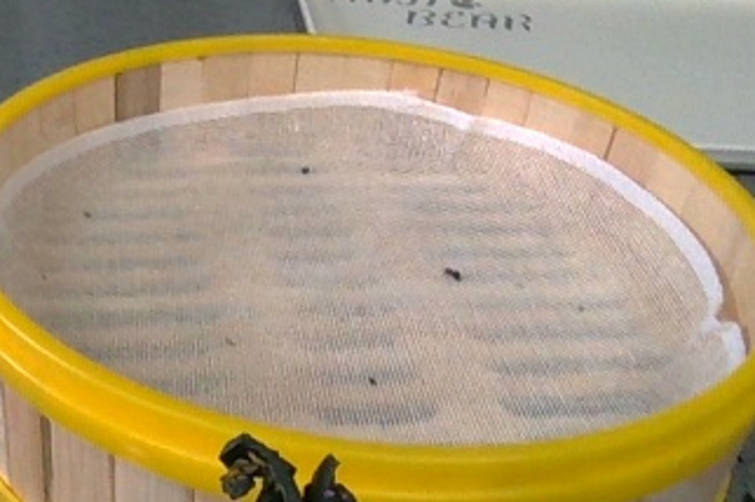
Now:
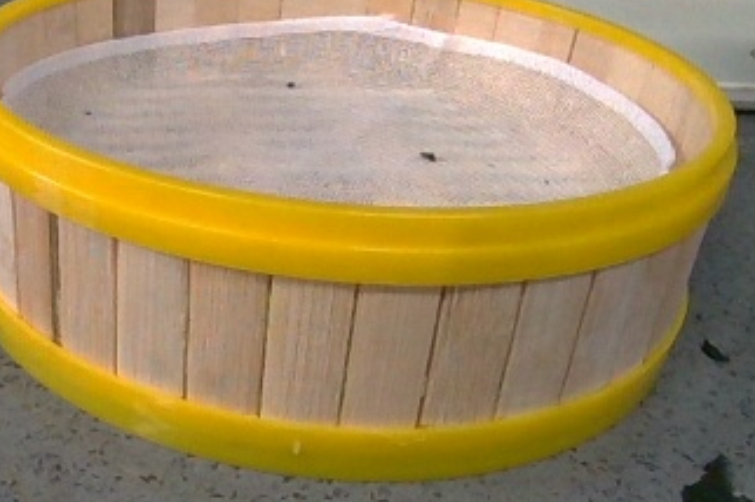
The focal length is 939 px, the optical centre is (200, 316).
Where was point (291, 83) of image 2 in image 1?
[306, 168]
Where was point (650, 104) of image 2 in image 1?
[695, 222]
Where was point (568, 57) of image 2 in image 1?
[605, 154]
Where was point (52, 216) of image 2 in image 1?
[44, 418]
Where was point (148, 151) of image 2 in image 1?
[152, 266]
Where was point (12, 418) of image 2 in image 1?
out of view
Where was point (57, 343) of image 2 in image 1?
out of view
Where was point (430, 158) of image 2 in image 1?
[454, 276]
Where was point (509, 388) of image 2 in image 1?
out of view
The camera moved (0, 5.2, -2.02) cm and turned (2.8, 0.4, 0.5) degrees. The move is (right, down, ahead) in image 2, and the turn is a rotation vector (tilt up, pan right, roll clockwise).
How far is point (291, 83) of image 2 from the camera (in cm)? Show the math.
Match in image 1: (306, 168)
Lens distortion: small
Corrected for the turn = (306, 168) rotated by (-2.8, -0.4, -0.5) degrees = (298, 214)
Disparity in y = 214 - 83 = 131 px
Pixels from centre = 214 - 316 = -102 px
Depth = (focal length · move down - pixels from centre · move ahead) / disparity = (939 · 5.2 - (-102) · (-2.02)) / 131 = (4882.8 - 206.04) / 131 = 4676.76 / 131 = 35.7 cm
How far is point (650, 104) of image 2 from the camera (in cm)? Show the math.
Match in image 1: (695, 222)
Lens distortion: small
Corrected for the turn = (695, 222) rotated by (-2.8, -0.4, -0.5) degrees = (684, 264)
Disparity in y = 264 - 104 = 160 px
Pixels from centre = 264 - 316 = -52 px
Depth = (focal length · move down - pixels from centre · move ahead) / disparity = (939 · 5.2 - (-52) · (-2.02)) / 160 = (4882.8 - 105.04) / 160 = 4777.76 / 160 = 29.9 cm
